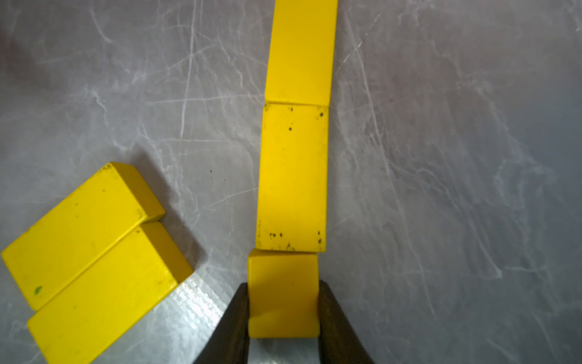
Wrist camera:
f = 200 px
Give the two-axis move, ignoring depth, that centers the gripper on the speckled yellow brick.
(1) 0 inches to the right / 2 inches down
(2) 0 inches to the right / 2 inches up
2
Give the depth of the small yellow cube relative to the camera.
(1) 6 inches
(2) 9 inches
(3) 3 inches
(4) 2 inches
3
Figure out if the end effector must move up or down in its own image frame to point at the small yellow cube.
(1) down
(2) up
2
